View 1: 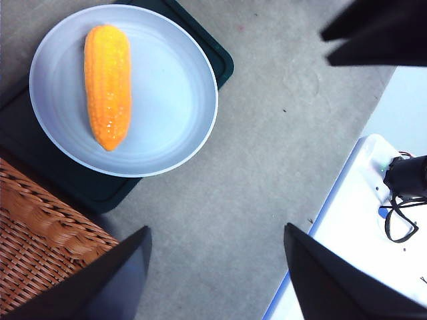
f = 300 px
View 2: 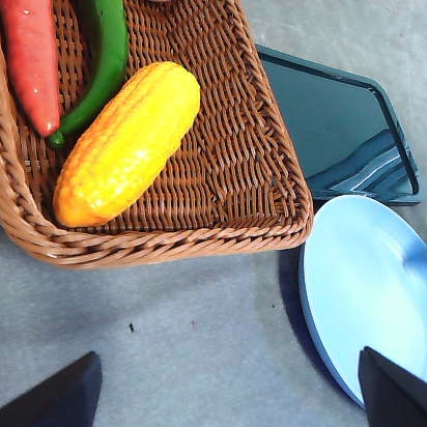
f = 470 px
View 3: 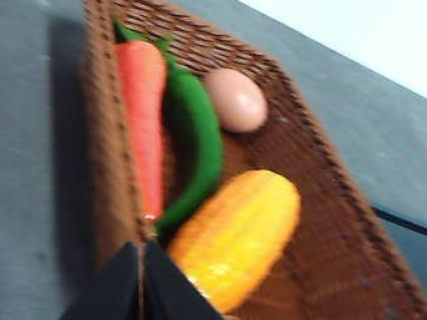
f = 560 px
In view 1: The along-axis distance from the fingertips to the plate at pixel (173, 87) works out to 28.6 centimeters.
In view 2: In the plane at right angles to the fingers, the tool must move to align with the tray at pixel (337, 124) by 11.2 centimeters right and 1.9 centimeters up.
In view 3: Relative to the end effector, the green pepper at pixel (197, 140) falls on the right.
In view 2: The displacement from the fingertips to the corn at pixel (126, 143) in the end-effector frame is 5.8 centimeters left, 3.5 centimeters up and 15.4 centimeters forward.
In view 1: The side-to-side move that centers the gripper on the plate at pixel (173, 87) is 5.8 centimeters left.
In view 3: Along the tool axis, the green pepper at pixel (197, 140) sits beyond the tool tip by 23.5 centimeters.
